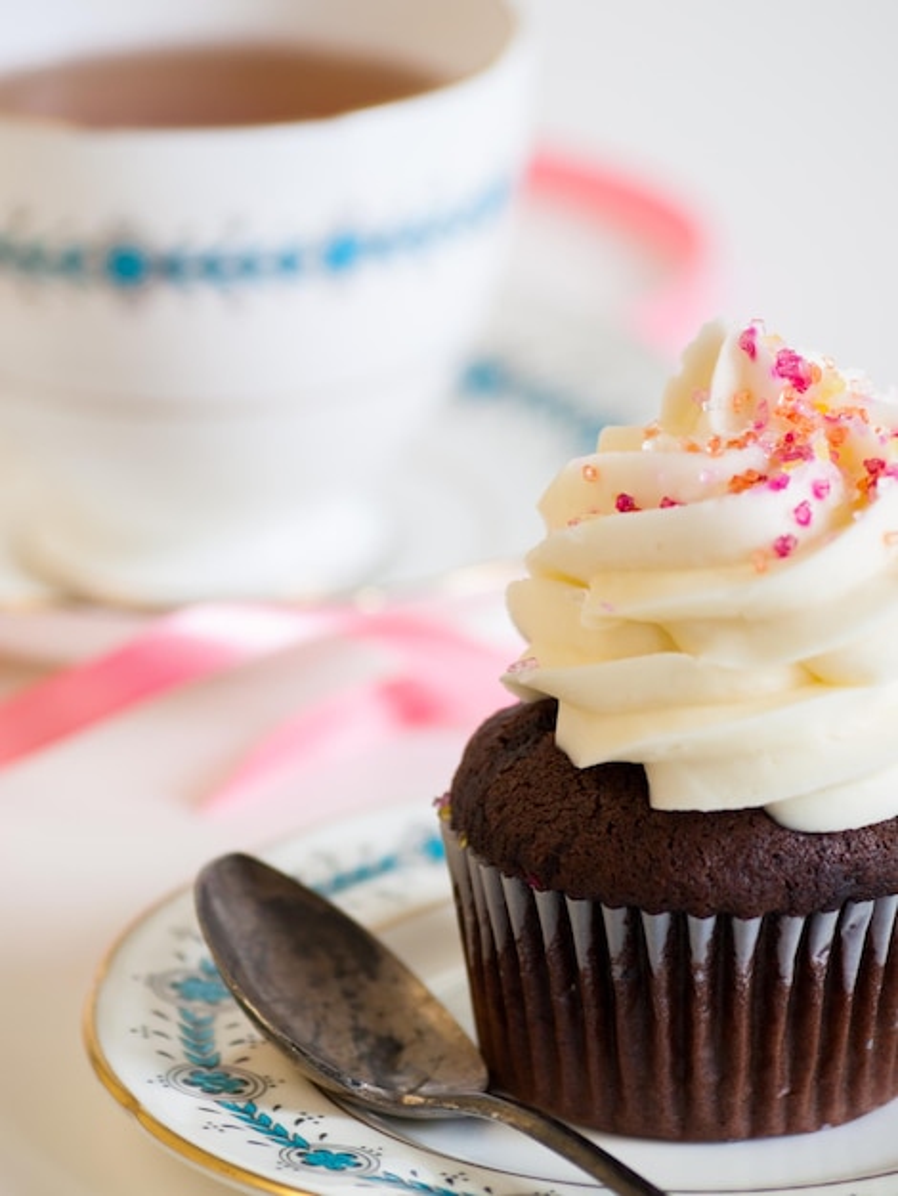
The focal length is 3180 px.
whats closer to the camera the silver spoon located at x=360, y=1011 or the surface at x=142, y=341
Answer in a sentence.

Of the silver spoon located at x=360, y=1011 and the surface at x=142, y=341, nearest the camera position is the silver spoon located at x=360, y=1011.

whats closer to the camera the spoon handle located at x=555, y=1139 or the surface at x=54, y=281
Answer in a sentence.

Of the spoon handle located at x=555, y=1139 and the surface at x=54, y=281, nearest the camera position is the spoon handle located at x=555, y=1139.

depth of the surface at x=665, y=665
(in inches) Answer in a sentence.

From the viewpoint of this photo, the surface at x=665, y=665 is 15.7 inches away.

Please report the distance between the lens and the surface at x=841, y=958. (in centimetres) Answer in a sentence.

The depth of the surface at x=841, y=958 is 40.5 centimetres.

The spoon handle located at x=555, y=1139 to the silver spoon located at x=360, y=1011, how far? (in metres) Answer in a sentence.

The estimated distance from the silver spoon located at x=360, y=1011 to the spoon handle located at x=555, y=1139 is 0.041 metres.

